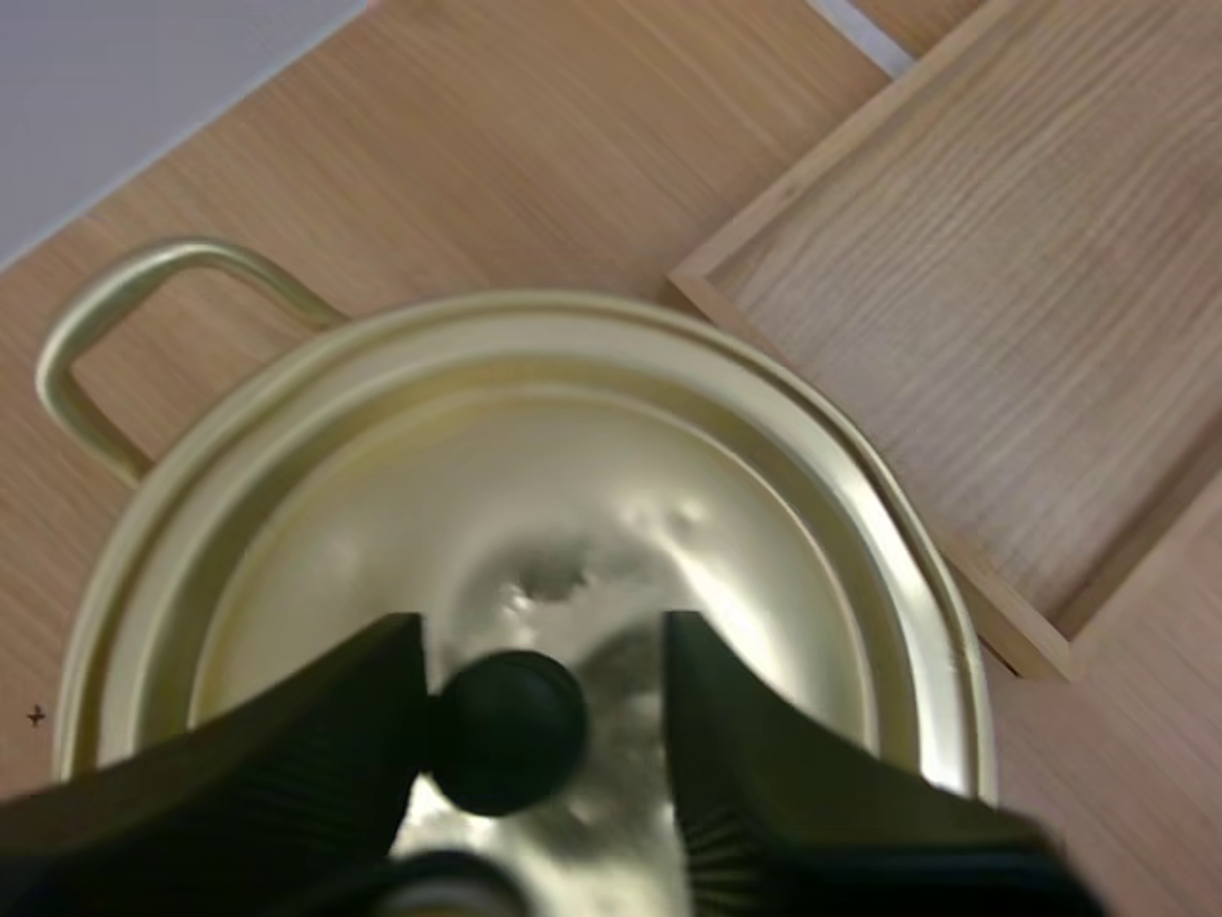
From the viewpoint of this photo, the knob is twelve centimetres away.
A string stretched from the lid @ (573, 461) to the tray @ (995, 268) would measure seventeen centimetres.
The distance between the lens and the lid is sixteen centimetres.
